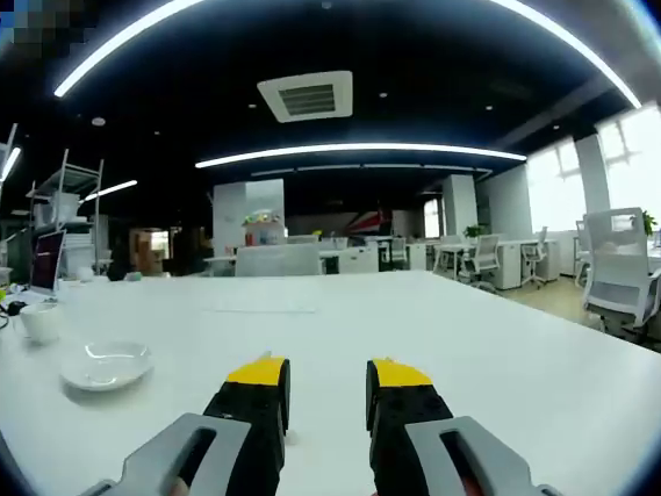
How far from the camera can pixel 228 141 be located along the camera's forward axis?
3.354 meters

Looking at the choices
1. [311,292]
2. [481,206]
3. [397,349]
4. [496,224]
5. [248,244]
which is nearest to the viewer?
[397,349]

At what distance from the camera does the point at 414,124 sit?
3151 millimetres

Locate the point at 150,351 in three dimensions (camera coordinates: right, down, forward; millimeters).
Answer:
(-279, 162, 281)

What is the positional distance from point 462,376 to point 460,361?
0.120 ft

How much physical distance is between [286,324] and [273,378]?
1.253 feet

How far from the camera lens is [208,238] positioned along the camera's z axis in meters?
5.306

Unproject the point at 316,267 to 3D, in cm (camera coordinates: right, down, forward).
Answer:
(-7.0, 10.0, 123.6)

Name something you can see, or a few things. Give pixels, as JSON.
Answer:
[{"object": "cup", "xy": [38, 321]}]

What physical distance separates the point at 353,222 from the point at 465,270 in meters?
2.476

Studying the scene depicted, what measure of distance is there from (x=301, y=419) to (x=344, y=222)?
4965mm

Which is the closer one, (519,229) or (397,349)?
(397,349)

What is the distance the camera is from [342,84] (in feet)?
6.729

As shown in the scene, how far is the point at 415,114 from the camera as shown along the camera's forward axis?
9.308 ft

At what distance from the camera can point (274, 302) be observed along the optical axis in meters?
0.634

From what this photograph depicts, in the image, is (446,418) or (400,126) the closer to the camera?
(446,418)

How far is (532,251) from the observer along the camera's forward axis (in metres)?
3.073

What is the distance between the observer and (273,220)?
4.212 m
